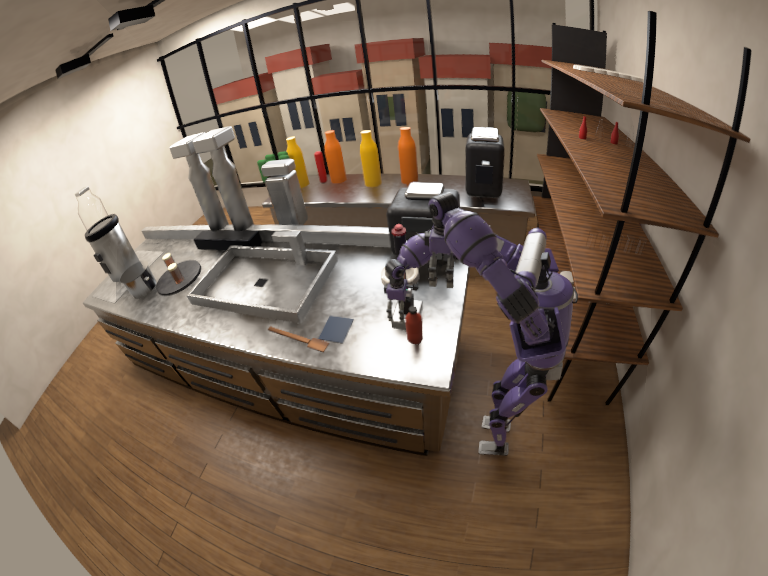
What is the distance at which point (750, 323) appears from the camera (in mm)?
857

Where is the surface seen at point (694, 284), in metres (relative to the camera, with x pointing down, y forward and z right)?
(-0.020, 1.366, 1.760)

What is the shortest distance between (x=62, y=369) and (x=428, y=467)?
468.0 cm

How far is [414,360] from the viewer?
1.648 metres

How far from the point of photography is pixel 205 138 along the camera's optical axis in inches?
81.48

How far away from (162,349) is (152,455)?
986mm

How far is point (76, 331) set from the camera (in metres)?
3.308

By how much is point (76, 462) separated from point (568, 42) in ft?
20.272

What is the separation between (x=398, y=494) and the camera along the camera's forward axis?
1946mm

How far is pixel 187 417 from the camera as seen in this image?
2.504 m

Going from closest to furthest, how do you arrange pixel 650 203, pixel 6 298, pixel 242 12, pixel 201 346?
pixel 650 203, pixel 201 346, pixel 6 298, pixel 242 12

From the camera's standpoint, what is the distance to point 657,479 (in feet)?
4.407

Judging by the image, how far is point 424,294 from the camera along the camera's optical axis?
1.995 meters

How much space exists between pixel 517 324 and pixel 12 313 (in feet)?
16.753

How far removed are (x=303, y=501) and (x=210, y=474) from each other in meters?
0.799

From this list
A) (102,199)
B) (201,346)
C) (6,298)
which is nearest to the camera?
(201,346)

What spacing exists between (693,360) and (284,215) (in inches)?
118.87

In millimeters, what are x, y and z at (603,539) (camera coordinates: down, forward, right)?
(1603, 1429, 1399)

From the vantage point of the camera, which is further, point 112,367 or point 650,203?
point 112,367

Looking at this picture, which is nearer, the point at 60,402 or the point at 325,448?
the point at 325,448

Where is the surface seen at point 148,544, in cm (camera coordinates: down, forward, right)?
(193.3, 160.6, -177.5)

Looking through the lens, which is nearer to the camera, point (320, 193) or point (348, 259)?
point (348, 259)

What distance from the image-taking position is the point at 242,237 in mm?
2557
